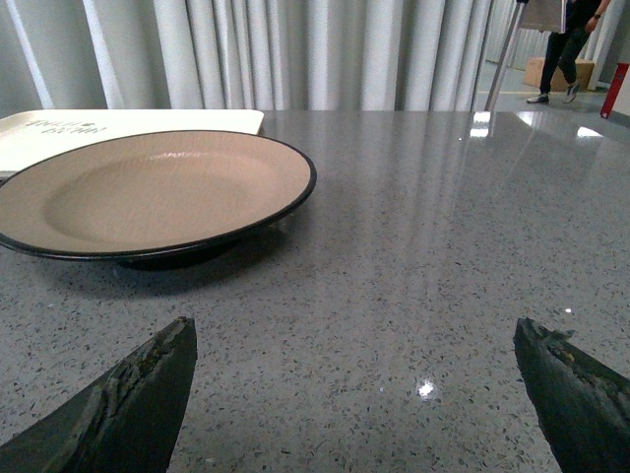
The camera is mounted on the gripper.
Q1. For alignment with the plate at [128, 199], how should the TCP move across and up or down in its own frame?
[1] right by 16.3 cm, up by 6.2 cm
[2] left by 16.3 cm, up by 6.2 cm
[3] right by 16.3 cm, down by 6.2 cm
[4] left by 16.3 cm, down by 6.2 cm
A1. 4

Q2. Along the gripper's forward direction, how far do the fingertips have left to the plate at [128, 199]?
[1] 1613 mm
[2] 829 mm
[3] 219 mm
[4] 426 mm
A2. 3

